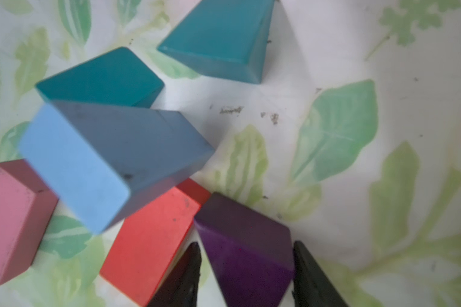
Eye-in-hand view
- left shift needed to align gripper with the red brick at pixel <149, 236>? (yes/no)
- yes
